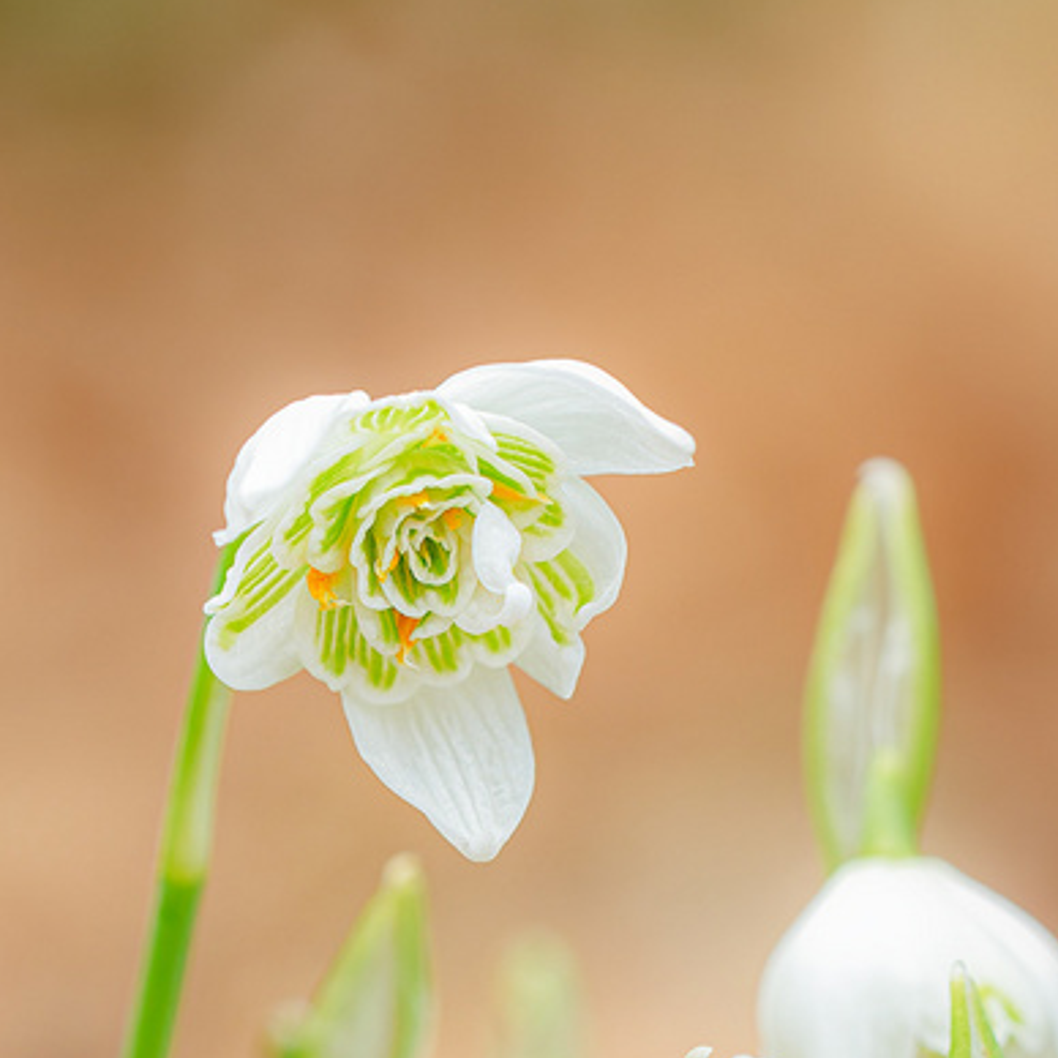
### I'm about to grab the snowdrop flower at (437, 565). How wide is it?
23 millimeters.

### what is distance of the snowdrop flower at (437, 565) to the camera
157 millimeters.

